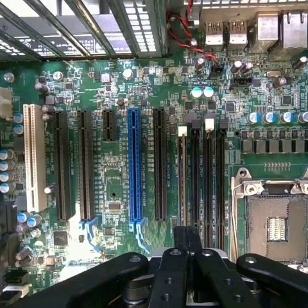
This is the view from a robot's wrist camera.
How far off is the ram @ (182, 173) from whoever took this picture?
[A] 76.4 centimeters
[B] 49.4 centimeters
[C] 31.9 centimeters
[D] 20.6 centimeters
[D] 20.6 centimeters
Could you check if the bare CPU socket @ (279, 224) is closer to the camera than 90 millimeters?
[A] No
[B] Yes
[A] No
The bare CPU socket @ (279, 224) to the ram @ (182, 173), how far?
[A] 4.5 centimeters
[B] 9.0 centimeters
[B] 9.0 centimeters
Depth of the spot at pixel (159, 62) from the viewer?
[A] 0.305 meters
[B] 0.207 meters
[B] 0.207 meters
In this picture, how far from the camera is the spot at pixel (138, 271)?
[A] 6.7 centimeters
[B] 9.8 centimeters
[B] 9.8 centimeters
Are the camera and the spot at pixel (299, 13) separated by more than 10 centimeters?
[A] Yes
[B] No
[A] Yes
